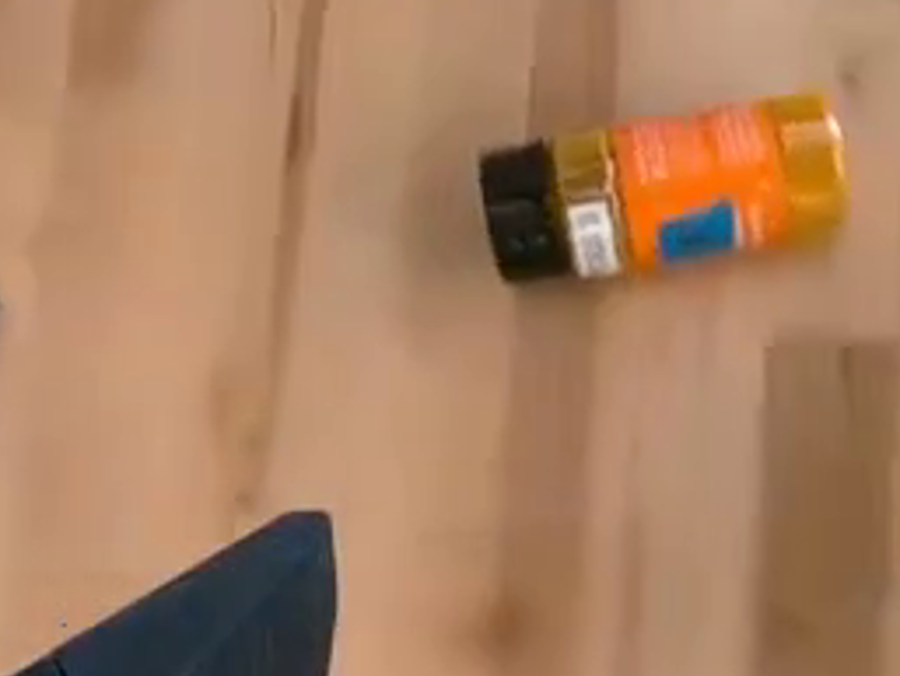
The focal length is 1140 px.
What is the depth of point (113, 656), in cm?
7.4
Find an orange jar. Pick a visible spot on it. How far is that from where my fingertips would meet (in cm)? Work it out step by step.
Where the fingertips would meet: at (645, 562), depth ≈ 10.9 cm
Orange jar: at (663, 190), depth ≈ 34.5 cm
Forward = object depth − fingertip depth = 34.5 − 10.9 = 23.6 cm
Right of the fingertips ≈ 2.9 cm
Down from the fingertips ≈ -7.3 cm
Distance = √(forward² + right² + down²) = √(23.6² + 2.9² + (-7.3)²) = 24.9 cm
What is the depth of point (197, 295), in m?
0.408
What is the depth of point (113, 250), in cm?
41.4
